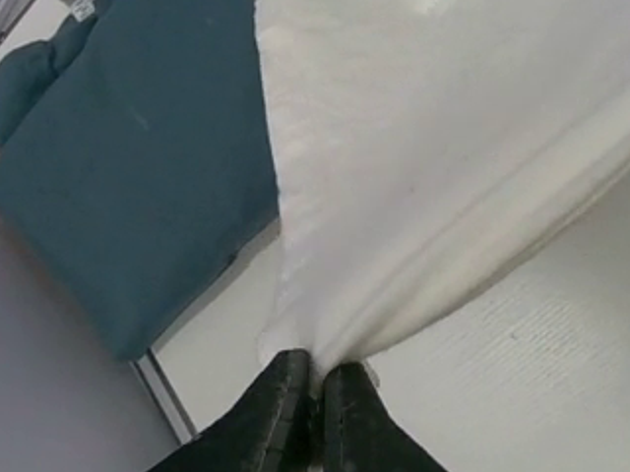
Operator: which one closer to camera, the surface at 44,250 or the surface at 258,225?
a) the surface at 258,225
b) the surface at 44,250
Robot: a
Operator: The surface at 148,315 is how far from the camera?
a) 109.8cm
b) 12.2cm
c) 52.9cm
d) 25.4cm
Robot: c
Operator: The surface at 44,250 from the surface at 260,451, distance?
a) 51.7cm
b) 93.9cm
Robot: a
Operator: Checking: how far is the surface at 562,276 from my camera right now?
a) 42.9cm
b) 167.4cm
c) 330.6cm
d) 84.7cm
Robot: a
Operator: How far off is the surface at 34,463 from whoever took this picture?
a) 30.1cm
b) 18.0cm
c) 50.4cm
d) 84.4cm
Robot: c
